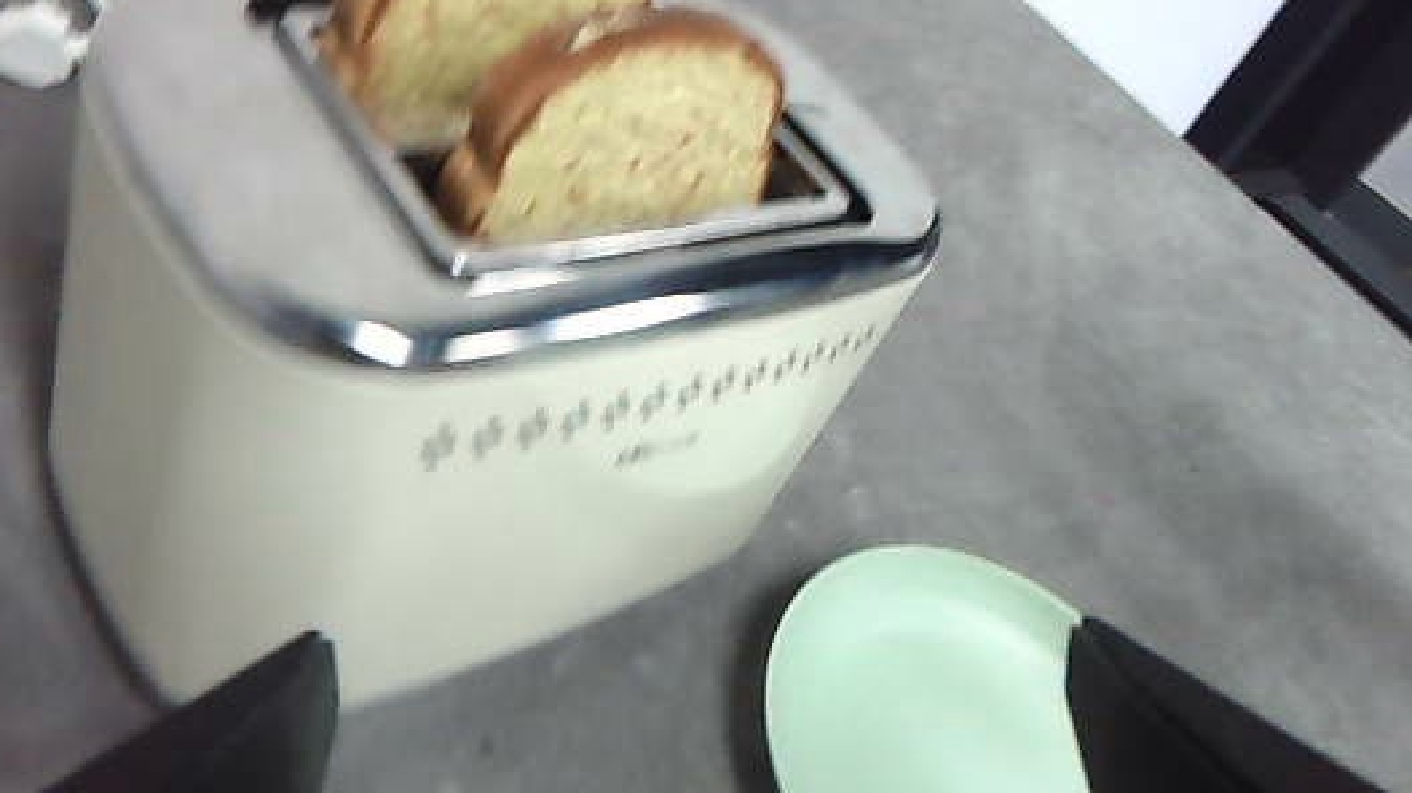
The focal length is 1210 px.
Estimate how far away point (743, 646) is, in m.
0.489
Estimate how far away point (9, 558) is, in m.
0.395
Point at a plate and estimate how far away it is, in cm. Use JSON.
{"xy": [914, 692], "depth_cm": 50.5}
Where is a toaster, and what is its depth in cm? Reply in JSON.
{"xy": [403, 438], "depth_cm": 29.0}
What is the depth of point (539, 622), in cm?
41.8
